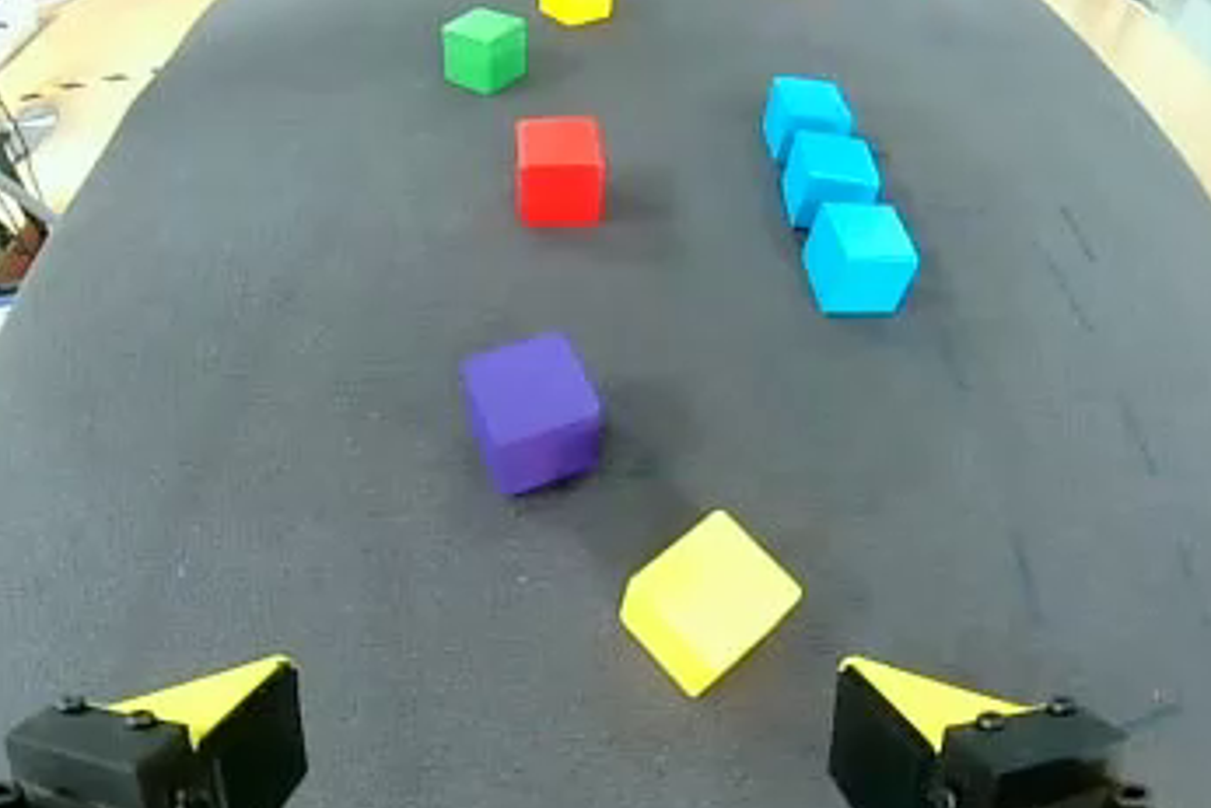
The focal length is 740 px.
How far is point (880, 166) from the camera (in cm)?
31.5
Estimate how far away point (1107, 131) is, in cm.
37.4
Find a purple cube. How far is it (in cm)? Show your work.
Pixel: (530, 414)
Endpoints: (512, 344), (559, 484)
Apparent size = √((559 − 512)² + (484 − 344)²) = 148 px
Actual size ≈ 4.1 cm
Depth = focal length × actual size ÷ apparent size = 740 × 4.1 ÷ 148 = 20.5 cm
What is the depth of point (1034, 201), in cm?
31.4
